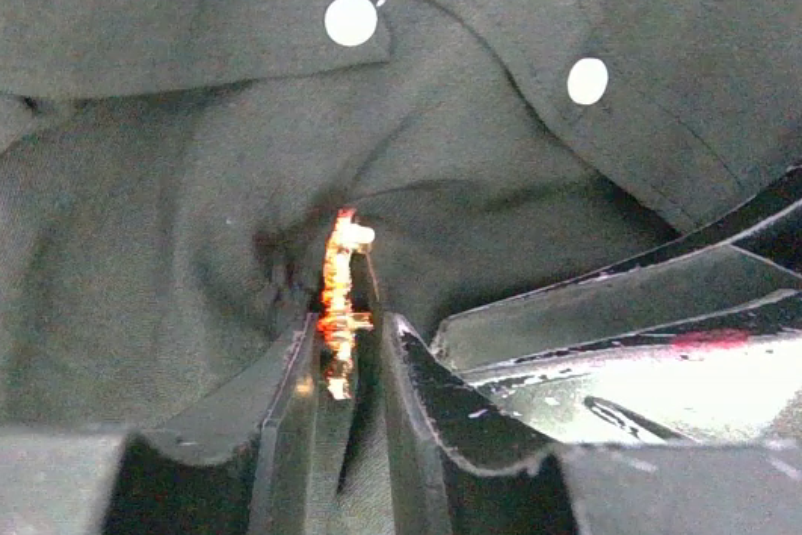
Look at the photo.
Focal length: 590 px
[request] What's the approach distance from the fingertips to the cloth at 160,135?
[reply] In the pointing direction, the distance still to close between the jaws and the cloth at 160,135 is 29 millimeters.
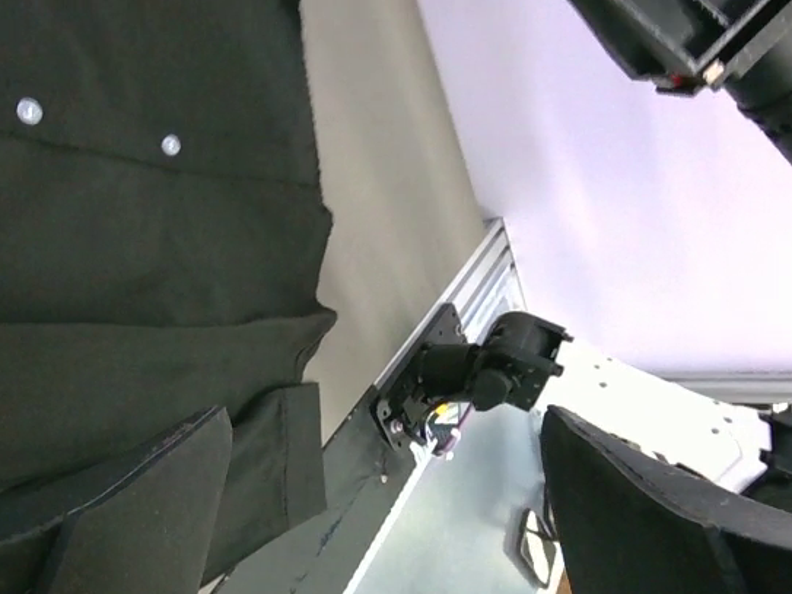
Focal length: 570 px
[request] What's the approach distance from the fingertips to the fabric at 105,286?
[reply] In the pointing direction, the distance still to close between the jaws and the fabric at 105,286 is 160 millimeters.
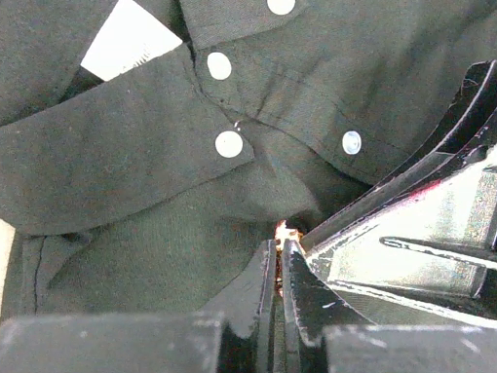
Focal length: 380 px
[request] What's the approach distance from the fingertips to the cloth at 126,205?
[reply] In the pointing direction, the distance still to close between the jaws and the cloth at 126,205 is 13 millimeters.
